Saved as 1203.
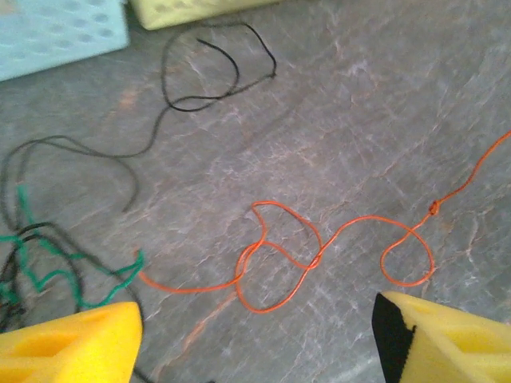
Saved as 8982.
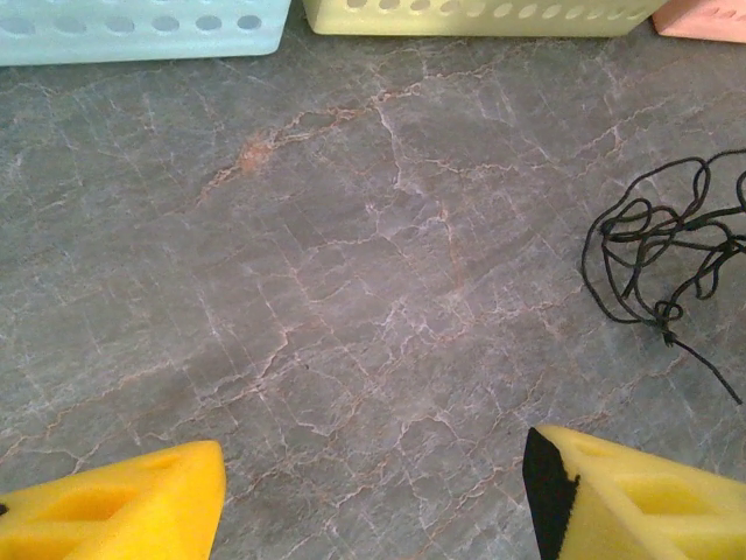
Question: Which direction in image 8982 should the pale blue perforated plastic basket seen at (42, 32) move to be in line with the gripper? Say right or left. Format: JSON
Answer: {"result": "right"}

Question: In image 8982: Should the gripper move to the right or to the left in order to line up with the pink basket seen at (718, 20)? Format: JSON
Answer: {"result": "right"}

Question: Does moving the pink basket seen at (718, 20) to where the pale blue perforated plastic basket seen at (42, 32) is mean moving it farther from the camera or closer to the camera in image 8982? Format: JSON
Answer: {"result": "closer"}

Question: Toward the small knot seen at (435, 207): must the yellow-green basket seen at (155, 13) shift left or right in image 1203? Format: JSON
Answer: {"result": "right"}

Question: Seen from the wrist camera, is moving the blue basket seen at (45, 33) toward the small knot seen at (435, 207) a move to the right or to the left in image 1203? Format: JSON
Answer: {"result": "right"}

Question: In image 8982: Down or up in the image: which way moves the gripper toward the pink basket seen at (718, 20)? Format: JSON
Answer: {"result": "up"}

